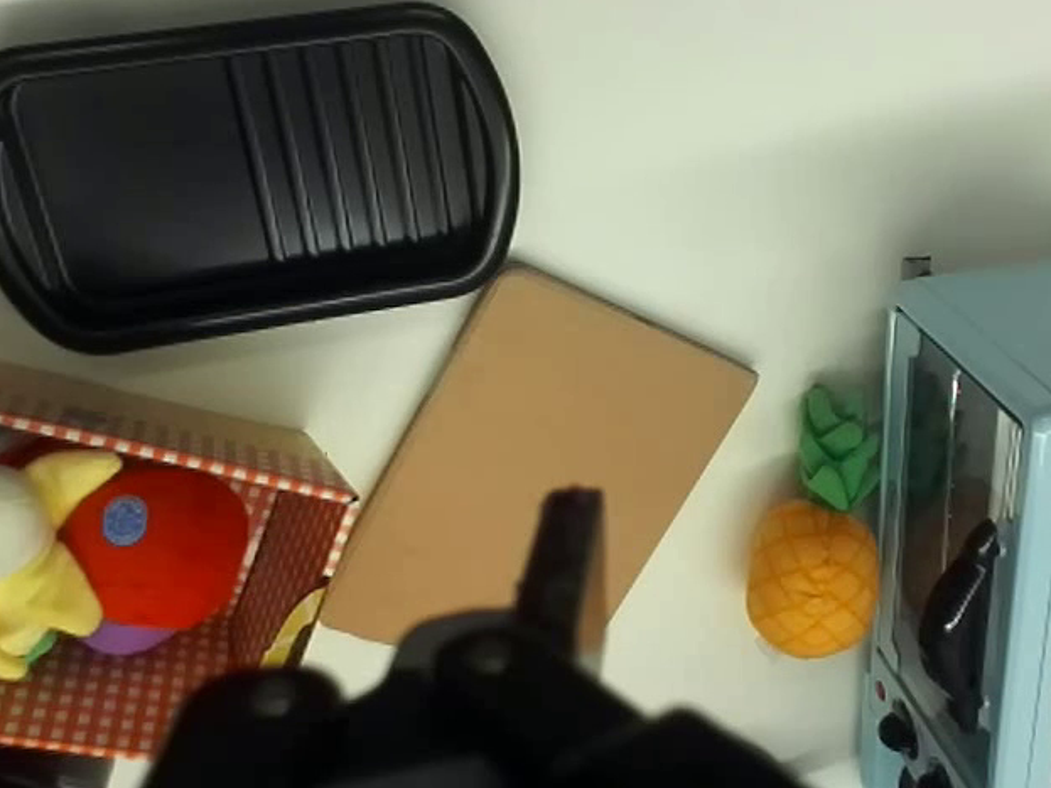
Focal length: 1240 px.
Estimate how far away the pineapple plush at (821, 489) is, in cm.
76.6
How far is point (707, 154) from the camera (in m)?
0.696
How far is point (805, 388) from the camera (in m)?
0.781
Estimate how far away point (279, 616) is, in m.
0.656
